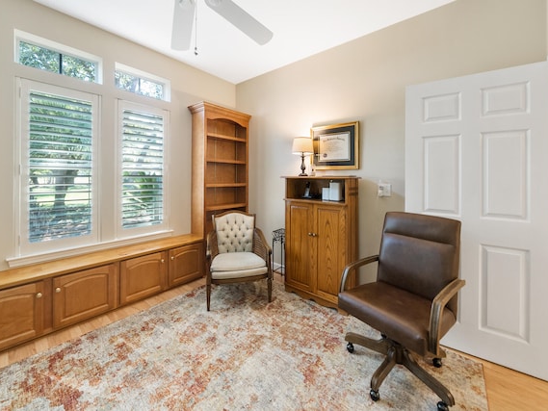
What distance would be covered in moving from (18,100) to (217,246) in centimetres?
229

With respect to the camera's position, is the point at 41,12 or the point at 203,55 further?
the point at 203,55

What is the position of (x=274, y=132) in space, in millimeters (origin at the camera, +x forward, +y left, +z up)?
(3711, -19, 1063)

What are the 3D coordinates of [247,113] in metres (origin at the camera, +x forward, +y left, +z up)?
(4.08, 0.42, 1.47)

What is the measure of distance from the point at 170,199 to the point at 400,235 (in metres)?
2.83

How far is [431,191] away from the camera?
2096mm

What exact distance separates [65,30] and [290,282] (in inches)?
138

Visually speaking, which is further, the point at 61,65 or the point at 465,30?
the point at 61,65

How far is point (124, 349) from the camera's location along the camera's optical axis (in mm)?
2072

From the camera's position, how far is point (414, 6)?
230cm

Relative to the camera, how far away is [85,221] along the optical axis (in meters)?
2.76

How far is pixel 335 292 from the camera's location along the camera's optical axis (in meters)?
2.65

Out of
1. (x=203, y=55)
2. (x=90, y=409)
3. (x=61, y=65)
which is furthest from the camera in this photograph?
(x=203, y=55)

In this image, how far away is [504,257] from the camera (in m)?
1.82

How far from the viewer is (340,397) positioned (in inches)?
62.8

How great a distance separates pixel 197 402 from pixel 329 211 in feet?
6.24

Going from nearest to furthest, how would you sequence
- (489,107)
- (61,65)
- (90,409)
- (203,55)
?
1. (90,409)
2. (489,107)
3. (61,65)
4. (203,55)

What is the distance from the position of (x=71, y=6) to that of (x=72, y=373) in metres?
3.14

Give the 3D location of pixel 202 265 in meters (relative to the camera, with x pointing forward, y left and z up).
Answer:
(3.54, 0.98, -0.82)

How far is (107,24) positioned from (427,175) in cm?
349

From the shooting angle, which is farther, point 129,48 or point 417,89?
point 129,48

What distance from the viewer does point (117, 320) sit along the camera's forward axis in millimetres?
2533

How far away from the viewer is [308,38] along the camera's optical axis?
2.86 meters
